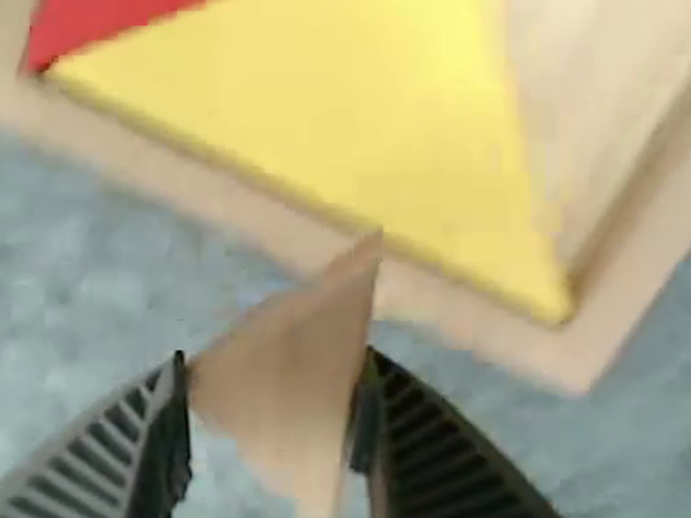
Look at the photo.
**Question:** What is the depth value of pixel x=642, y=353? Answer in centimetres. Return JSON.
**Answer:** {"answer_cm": 14.8}

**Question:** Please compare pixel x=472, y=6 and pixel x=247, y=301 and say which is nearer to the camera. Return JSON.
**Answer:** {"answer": "pixel x=472, y=6"}

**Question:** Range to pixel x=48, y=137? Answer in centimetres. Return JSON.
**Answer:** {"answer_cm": 12.9}

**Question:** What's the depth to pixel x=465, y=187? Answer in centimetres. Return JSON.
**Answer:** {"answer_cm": 13.1}

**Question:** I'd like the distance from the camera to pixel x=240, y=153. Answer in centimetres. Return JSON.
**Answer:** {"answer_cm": 12.8}

